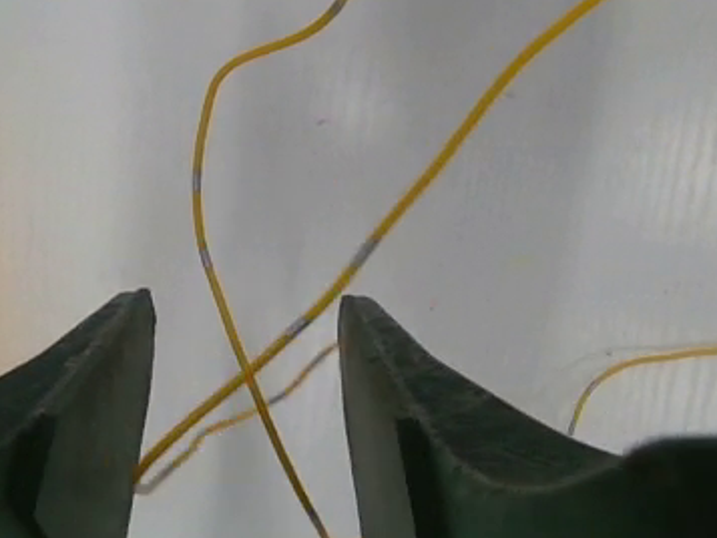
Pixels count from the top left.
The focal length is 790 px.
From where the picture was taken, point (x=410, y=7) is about 20.8 cm away.
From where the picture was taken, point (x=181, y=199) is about 22.4 cm away.
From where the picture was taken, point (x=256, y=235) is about 22.4 cm away.
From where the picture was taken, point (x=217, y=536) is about 24.6 cm away.
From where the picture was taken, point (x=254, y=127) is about 21.8 cm away.
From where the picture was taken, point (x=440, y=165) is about 21.6 cm away.
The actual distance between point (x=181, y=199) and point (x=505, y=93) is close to 9.5 cm.
